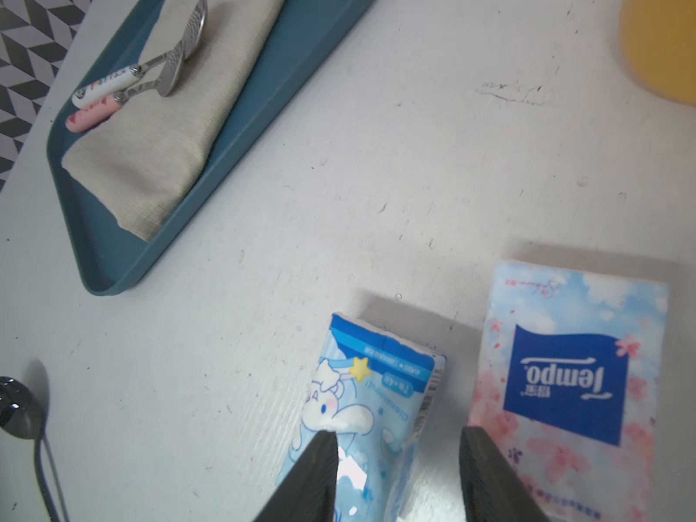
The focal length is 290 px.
Question: what is distance of the spot at pixel 360,244 to the camera
I need it in inches. Reply in plain English.
Answer: About 6.4 inches from the camera.

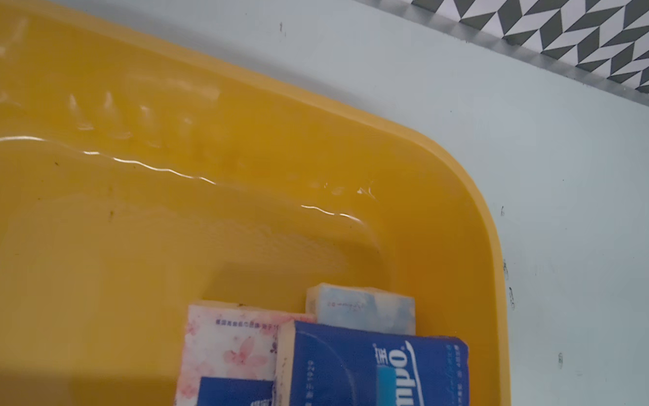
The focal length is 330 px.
Question: what is distance of the pale blue pack at 363,309 to the camera
I need it in inches. Reply in plain English.
Answer: About 6.1 inches from the camera.

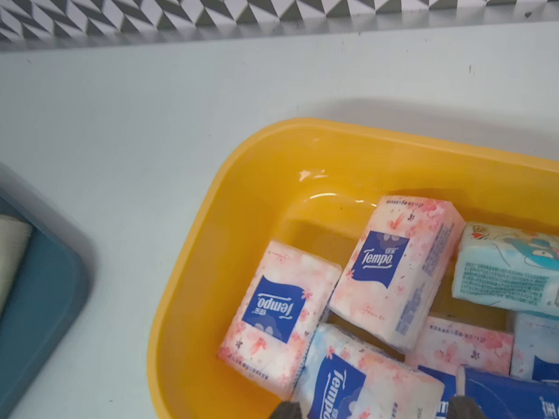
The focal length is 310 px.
Question: what is distance of the buried pink pack at 458,348 to the camera
I need it in inches. Reply in plain English.
Answer: About 5.3 inches from the camera.

